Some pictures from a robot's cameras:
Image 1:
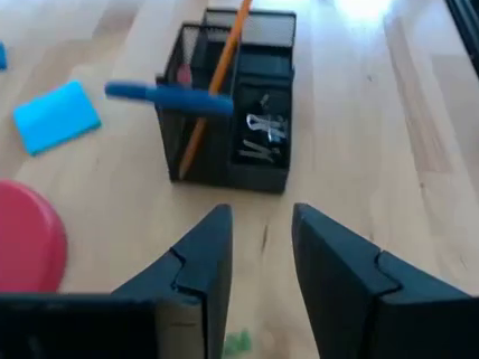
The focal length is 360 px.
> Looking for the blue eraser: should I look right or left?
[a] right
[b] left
b
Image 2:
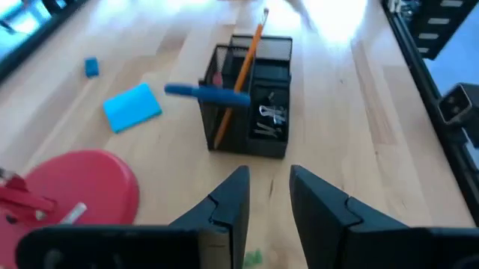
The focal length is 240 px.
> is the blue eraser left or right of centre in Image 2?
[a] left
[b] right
a
